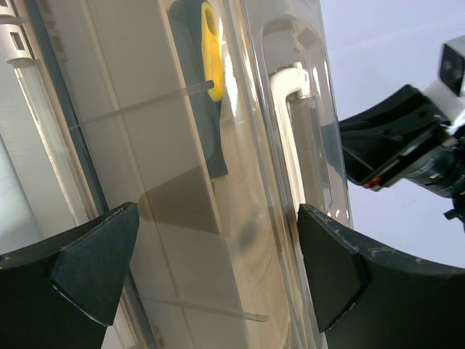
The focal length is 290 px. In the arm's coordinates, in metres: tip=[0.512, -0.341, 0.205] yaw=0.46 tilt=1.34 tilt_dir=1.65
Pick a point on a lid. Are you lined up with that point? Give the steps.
Lid: pixel (187, 109)
Spot straight below the gripper: (216, 209)
Offset right in the picture ≈ -0.028 m
Offset up in the picture ≈ 0.044 m
Picture right, in the arm's axes = (cos(yaw), sin(yaw)) = (cos(0.46), sin(0.46)) = (0.896, 0.444)
Picture up, in the arm's axes = (-sin(yaw), cos(yaw)) = (-0.444, 0.896)
Move = offset right · picture right + offset up · picture up = -0.028 · (0.896, 0.444) + 0.044 · (-0.444, 0.896) = (-0.045, 0.027) m
New position = tip + move = (0.512, -0.341) + (-0.045, 0.027) = (0.467, -0.314) m
Length of the move = √((-0.045)² + 0.027²) = 0.052 m
Lined up (within 0.02 m)? 0.052 ≥ 0.02, so no
